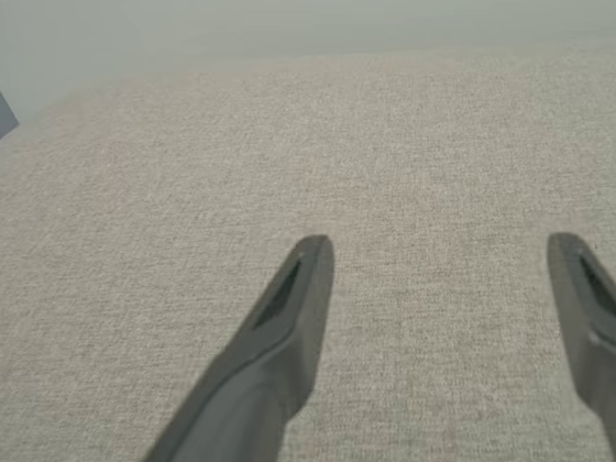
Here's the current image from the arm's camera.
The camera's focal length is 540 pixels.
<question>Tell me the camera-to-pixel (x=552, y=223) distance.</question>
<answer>21.5 centimeters</answer>
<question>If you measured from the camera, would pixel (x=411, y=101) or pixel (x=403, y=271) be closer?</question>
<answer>pixel (x=403, y=271)</answer>
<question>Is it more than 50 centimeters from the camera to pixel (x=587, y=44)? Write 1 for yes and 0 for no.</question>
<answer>0</answer>
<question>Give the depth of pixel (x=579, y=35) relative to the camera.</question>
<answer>64.2 centimeters</answer>
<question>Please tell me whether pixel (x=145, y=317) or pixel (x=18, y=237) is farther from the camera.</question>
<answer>pixel (x=18, y=237)</answer>
